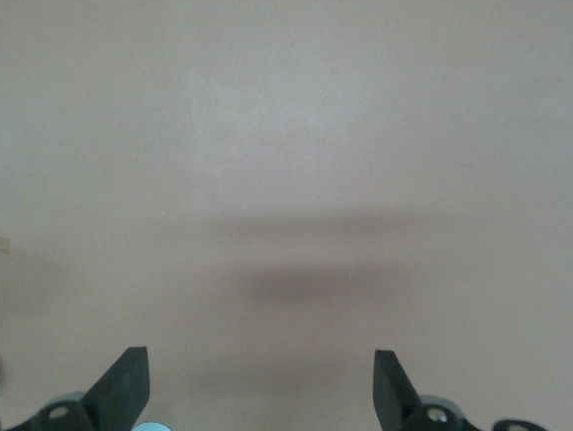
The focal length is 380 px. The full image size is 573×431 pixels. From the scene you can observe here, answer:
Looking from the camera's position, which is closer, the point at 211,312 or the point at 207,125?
the point at 207,125

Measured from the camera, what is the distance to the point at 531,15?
47.8 cm

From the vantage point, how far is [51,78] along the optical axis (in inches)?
19.68

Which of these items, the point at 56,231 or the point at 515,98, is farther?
the point at 56,231

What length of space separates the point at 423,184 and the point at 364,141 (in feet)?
0.32

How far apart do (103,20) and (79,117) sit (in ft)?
0.42

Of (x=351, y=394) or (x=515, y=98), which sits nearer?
(x=515, y=98)

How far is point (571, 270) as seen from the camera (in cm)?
52.5

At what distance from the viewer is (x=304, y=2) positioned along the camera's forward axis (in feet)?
1.58

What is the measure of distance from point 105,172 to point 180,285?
0.18m

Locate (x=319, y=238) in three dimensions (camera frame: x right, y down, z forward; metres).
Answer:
(0.045, 0.031, 0.525)

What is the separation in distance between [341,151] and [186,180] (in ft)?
0.69

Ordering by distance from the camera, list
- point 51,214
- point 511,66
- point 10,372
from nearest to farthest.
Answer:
point 511,66
point 51,214
point 10,372

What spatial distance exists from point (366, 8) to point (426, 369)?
0.50m

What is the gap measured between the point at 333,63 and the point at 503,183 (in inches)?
10.93

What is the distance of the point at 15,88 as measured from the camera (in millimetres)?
502

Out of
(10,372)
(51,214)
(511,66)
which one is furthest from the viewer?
(10,372)

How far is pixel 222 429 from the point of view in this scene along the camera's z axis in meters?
0.57

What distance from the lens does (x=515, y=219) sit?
51.6cm

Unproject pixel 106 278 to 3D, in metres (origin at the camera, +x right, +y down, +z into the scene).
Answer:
(-0.254, 0.089, 0.539)

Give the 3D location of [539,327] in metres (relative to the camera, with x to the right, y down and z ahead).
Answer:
(0.362, 0.160, 0.538)

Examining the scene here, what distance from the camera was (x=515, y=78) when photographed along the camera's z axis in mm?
489

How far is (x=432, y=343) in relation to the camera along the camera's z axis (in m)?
0.55
